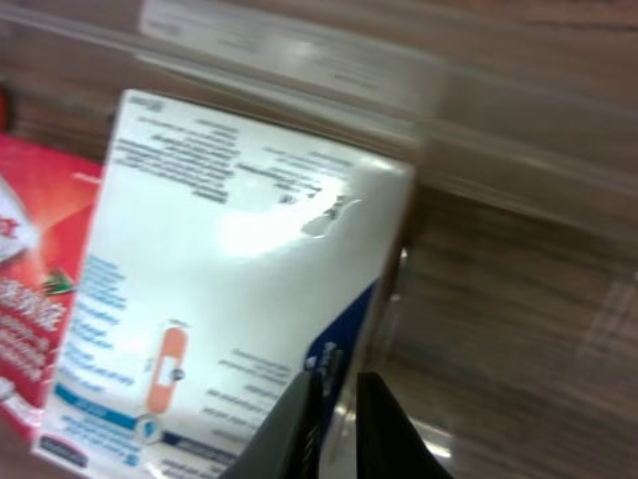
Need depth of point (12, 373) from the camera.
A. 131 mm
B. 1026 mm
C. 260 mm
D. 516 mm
A
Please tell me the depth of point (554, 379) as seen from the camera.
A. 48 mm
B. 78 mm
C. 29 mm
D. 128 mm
D
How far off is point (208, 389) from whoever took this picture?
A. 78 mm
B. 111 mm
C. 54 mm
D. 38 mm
B
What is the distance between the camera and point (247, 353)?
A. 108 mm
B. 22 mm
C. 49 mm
A
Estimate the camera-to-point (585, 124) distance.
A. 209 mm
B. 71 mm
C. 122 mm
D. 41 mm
C
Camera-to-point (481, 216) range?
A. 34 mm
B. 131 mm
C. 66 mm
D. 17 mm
B
